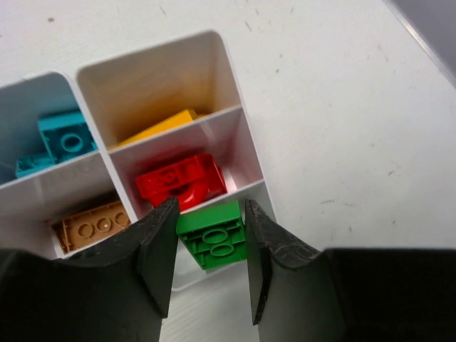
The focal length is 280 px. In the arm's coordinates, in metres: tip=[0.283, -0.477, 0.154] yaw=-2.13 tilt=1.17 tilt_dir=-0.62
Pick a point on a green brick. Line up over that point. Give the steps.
Green brick: pixel (211, 231)
Where the gripper would land: (212, 205)
Offset right in the picture ≈ 0.000 m
Offset up in the picture ≈ -0.014 m
Picture right, in the arm's axes = (cos(yaw), sin(yaw)) = (cos(-2.13), sin(-2.13)) = (-0.531, -0.848)
Picture up, in the arm's axes = (-sin(yaw), cos(yaw)) = (0.848, -0.531)
Move = offset right · picture right + offset up · picture up = 0.000 · (-0.531, -0.848) + (-0.014) · (0.848, -0.531) = (-0.012, 0.007) m
Goal = tip + move = (0.283, -0.477) + (-0.012, 0.007) = (0.271, -0.470) m
Length of the move = √((-0.012)² + 0.007²) = 0.014 m
Lined up before the move (within 0.02 m)? 0.014 < 0.02, so yes
